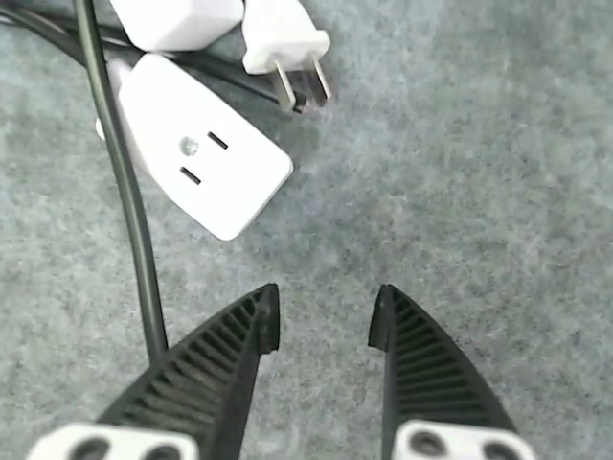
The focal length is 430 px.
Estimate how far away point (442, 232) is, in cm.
14.9
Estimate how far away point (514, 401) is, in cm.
15.8
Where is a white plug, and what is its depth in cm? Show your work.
Pixel: (177, 24)
Opposite edges: (123, 25), (236, 25)
Size in the image = 236 - 123 = 113 px
True size ≈ 2.9 cm
Distance = focal length · true size / size in the image = 430 · 2.9 / 113 = 11.0 cm
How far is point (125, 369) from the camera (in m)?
0.14
